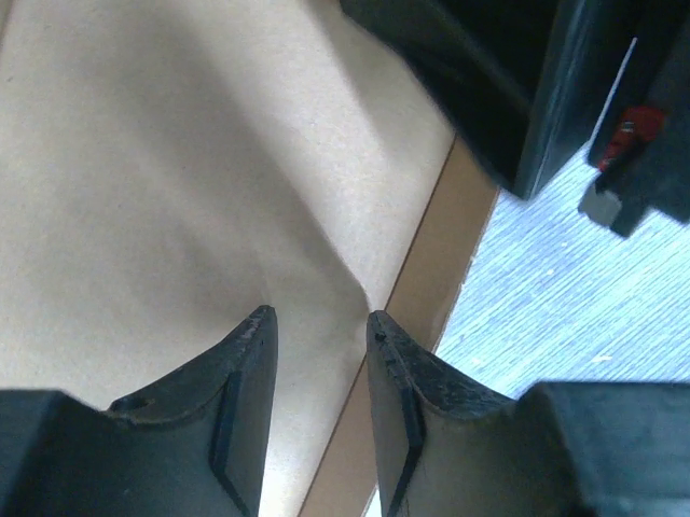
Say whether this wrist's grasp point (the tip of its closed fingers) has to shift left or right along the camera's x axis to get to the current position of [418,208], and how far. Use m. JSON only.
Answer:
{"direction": "right", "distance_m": 0.032}

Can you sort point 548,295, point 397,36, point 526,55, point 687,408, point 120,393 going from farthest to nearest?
1. point 548,295
2. point 120,393
3. point 397,36
4. point 526,55
5. point 687,408

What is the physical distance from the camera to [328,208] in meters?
0.14

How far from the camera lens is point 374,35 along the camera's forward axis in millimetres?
124

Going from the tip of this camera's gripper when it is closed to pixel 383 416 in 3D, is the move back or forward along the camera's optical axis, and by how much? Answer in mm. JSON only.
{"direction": "back", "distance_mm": 48}

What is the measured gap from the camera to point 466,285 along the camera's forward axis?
17.0cm

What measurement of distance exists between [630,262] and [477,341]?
74 millimetres

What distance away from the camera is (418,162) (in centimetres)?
14.8

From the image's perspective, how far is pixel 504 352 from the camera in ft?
0.60

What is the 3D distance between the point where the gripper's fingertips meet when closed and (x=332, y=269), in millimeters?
16

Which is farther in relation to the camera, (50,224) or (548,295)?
(548,295)

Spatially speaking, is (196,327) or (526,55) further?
(196,327)

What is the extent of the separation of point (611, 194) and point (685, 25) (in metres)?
0.03

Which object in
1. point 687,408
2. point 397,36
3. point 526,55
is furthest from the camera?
point 397,36

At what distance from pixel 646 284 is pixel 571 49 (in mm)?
167

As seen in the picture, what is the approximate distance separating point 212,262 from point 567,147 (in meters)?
0.10

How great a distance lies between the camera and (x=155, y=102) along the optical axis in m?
0.12

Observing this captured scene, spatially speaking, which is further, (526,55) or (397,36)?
(397,36)

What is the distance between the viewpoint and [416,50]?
11.5cm

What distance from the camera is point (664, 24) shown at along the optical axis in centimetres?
6.9

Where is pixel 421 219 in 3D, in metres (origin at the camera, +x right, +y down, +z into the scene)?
(0.025, -0.013, 0.154)

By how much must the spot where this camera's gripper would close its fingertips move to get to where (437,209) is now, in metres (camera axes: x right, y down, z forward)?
(0.038, -0.035, 0.004)

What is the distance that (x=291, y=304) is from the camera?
0.491ft

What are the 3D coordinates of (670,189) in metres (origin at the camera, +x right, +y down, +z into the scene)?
(0.050, -0.011, 0.074)

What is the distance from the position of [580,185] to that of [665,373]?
0.10m

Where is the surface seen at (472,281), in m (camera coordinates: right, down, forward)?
(0.046, 0.008, 0.170)

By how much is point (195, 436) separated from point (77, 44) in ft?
0.36
